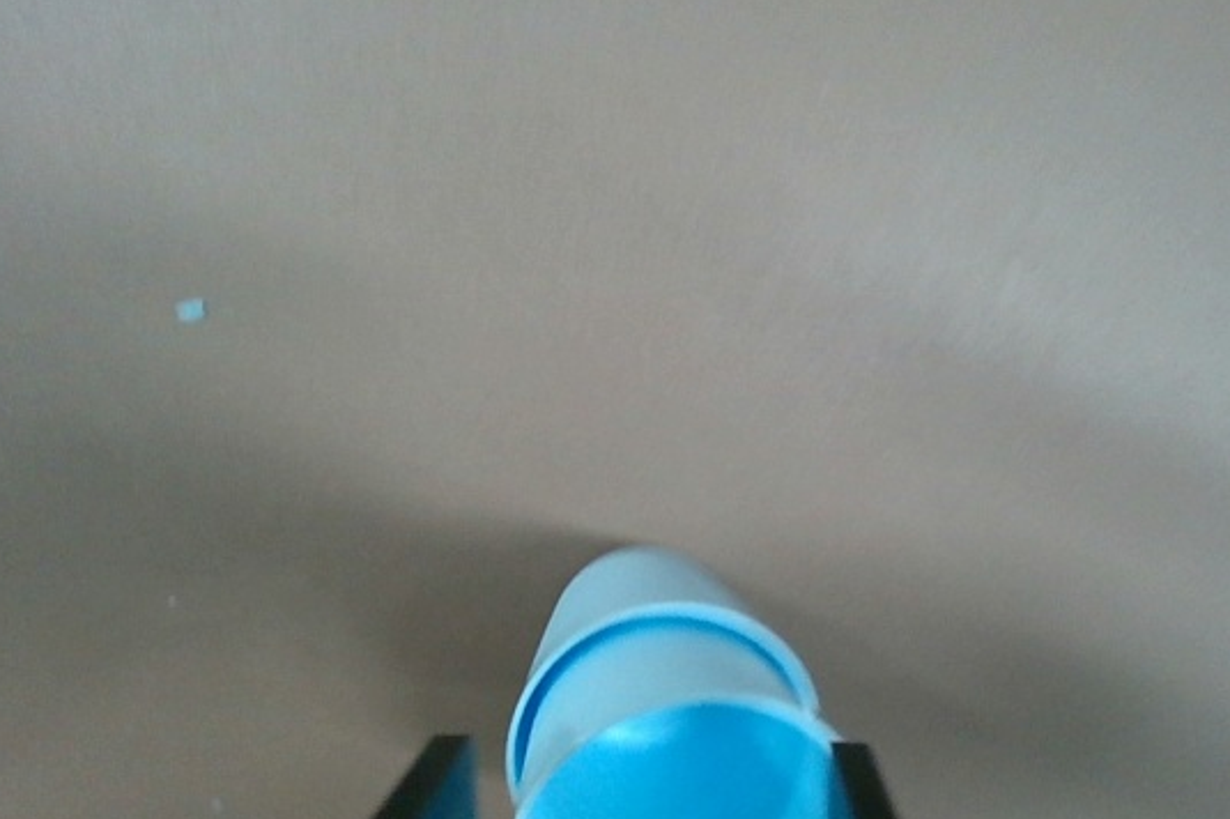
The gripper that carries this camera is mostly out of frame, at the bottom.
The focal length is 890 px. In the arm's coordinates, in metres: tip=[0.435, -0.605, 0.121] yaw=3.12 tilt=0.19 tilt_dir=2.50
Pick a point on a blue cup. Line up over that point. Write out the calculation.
Blue cup: pixel (670, 741)
Where the gripper would land: (612, 593)
Error right in the picture ≈ 0.012 m
Error up in the picture ≈ -0.027 m
Picture right, in the arm's axes = (cos(yaw), sin(yaw)) = (cos(3.12), sin(3.12)) = (-1.000, 0.022)
Picture up, in the arm's axes = (-sin(yaw), cos(yaw)) = (-0.022, -1.000)
Move = error right * picture right + error up * picture up = 0.012 * (-1.000, 0.022) + (-0.027) * (-0.022, -1.000) = (-0.011, 0.027) m
New position = tip + move = (0.435, -0.605) + (-0.011, 0.027) = (0.424, -0.578) m
Distance to move = sqrt((-0.011)^2 + 0.027^2) = 0.029 m
Lined up to begin with (within 0.02 m)? 0.029 >= 0.02, so no
